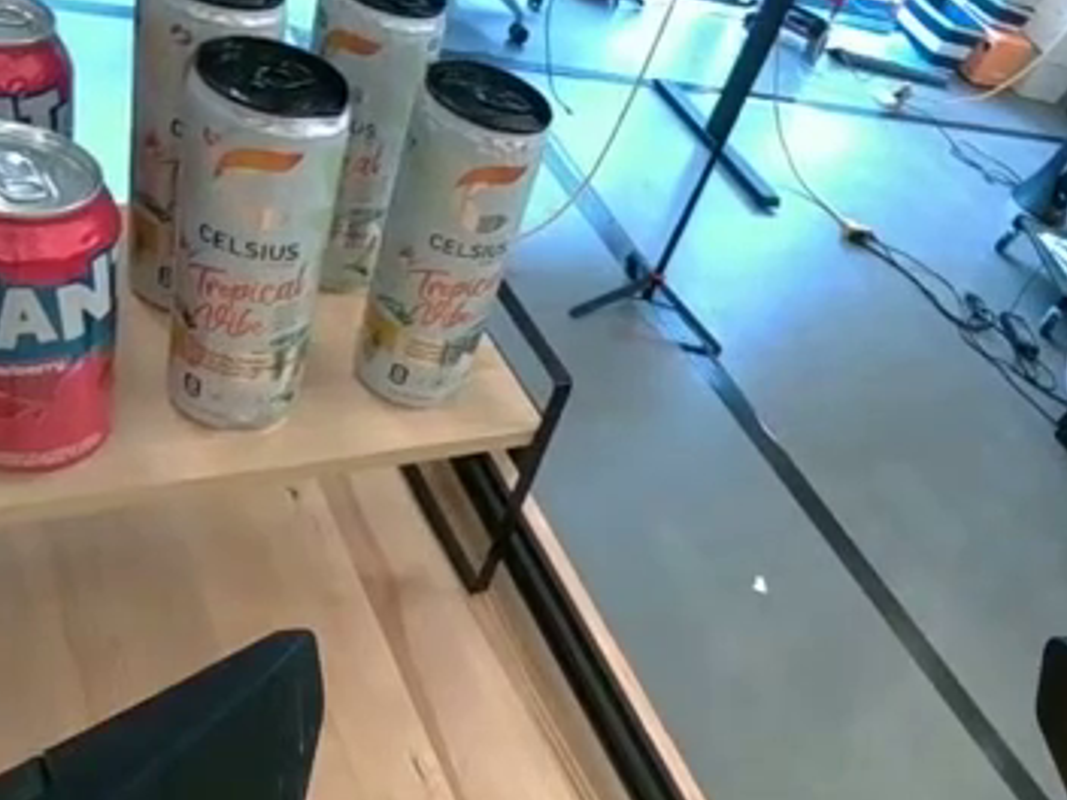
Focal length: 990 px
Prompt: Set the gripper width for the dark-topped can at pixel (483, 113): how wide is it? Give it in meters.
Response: 0.050 m.

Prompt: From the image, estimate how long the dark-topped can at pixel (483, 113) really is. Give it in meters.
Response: 0.159 m.

